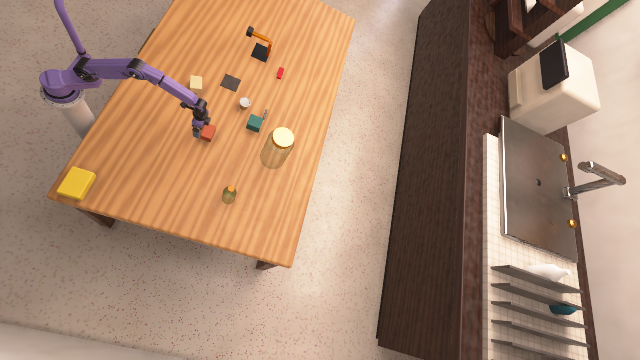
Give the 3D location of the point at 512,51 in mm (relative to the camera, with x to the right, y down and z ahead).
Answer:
(1627, -1086, 2571)

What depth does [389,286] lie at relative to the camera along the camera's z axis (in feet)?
8.509

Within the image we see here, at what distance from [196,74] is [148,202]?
33.29 inches

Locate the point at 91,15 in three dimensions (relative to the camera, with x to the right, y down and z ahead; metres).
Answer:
(-1.941, -1.398, 2.586)

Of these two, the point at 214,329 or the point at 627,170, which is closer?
the point at 214,329

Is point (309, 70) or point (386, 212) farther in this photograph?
point (386, 212)

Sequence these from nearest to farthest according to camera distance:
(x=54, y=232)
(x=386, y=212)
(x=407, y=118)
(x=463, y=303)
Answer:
(x=463, y=303)
(x=54, y=232)
(x=386, y=212)
(x=407, y=118)

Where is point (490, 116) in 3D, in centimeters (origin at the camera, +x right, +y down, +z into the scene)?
(131.3, -48.9, 234.4)

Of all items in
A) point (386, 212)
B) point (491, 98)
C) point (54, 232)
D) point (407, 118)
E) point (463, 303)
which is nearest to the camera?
point (463, 303)

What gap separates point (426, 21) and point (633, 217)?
294.2 cm

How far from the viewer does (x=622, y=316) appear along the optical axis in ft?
7.377

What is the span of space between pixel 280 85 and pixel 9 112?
1932mm

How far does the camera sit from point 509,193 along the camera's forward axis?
6.626ft

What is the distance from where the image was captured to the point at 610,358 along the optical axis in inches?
87.81

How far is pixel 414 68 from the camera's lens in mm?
3690

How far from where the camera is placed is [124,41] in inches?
102.87

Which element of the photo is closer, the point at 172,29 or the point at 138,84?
the point at 138,84

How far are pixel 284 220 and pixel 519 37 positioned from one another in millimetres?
2377

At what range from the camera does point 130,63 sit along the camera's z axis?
1224 mm

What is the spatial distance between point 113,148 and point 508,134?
2539 mm

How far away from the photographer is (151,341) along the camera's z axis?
2.011m

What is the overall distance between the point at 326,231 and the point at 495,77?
1928 millimetres

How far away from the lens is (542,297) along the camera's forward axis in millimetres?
1734
